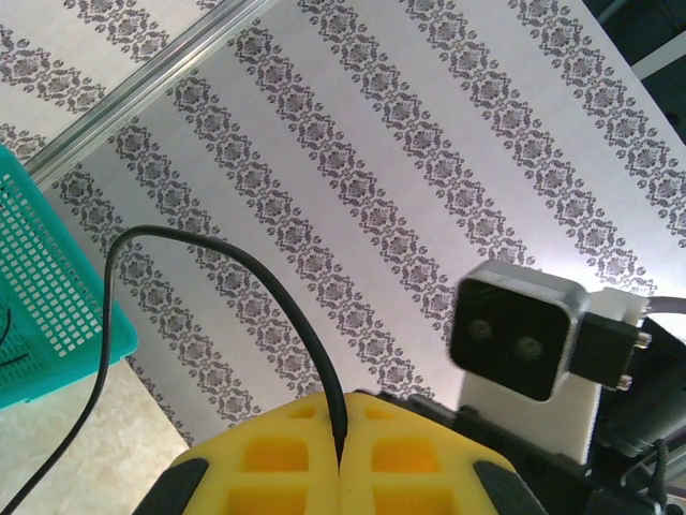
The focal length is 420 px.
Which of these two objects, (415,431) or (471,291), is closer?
(415,431)

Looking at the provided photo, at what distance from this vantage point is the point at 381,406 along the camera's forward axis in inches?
3.29

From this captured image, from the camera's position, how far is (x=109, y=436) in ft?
1.855

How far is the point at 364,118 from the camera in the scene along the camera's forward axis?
2.311 ft

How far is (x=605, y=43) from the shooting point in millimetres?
663

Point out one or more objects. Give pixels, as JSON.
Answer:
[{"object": "thin black cable", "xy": [215, 245]}]

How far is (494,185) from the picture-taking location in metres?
0.695

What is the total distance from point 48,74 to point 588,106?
0.819 metres

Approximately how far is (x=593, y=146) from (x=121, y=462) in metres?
0.845

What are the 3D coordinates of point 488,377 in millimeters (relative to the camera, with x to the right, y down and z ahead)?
(59, 45, 163)

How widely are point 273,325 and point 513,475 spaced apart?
0.698m

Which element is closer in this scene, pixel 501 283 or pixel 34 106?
pixel 501 283

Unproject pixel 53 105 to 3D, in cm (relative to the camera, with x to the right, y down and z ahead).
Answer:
(-43.7, -24.0, 64.3)

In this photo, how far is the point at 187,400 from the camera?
0.759 meters

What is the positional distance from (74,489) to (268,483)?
21.82 inches

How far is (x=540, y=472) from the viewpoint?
153mm

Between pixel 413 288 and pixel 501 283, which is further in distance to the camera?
pixel 413 288

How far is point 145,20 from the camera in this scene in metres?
0.613
